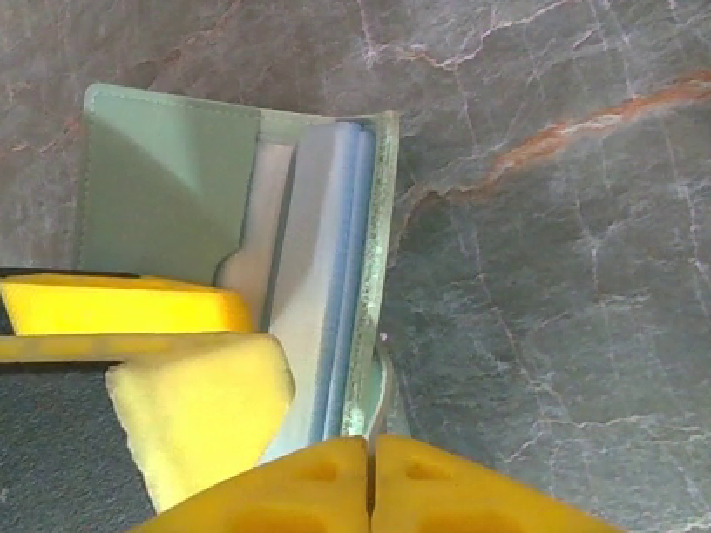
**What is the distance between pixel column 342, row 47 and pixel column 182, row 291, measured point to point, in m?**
0.080 metres

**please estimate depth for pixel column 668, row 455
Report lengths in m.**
0.135 metres

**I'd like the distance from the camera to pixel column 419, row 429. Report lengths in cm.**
17.2 centimetres

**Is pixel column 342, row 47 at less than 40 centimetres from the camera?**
Yep

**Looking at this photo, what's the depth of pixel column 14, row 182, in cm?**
30.2 centimetres

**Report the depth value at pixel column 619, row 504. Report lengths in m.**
0.141 metres

